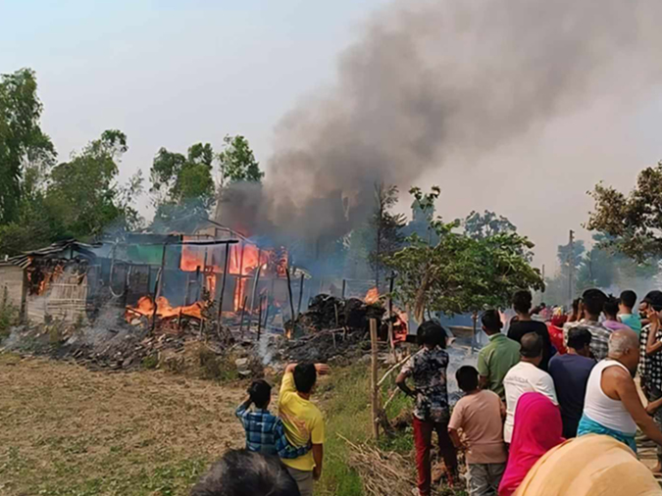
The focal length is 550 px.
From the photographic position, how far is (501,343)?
16.2ft

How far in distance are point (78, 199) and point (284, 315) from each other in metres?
24.0

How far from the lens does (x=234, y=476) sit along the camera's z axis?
145cm

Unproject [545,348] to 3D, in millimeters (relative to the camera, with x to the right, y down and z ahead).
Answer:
(2115, 990, 5309)

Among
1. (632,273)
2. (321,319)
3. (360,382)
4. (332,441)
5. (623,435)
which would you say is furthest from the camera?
(632,273)

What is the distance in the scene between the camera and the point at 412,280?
1090 cm

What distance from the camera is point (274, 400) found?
1167 centimetres

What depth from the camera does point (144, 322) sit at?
20.9m

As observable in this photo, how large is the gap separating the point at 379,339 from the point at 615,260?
127ft

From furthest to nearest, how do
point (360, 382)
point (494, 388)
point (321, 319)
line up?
point (321, 319) > point (360, 382) > point (494, 388)

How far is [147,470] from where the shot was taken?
25.3ft

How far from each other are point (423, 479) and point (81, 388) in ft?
36.0

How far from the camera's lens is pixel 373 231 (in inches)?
1638

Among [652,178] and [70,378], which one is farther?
[70,378]

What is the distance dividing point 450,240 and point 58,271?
2103 cm

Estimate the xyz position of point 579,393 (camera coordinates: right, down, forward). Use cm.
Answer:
(192, 113, 416)

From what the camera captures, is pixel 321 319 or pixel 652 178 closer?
pixel 652 178

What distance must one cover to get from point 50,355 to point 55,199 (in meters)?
23.0

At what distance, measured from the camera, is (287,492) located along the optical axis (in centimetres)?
143

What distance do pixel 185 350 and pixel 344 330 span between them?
507 centimetres

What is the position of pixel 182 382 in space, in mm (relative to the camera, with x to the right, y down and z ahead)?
(-3852, 3525, 14681)

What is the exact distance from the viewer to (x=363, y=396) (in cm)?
1012

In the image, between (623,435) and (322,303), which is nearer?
(623,435)
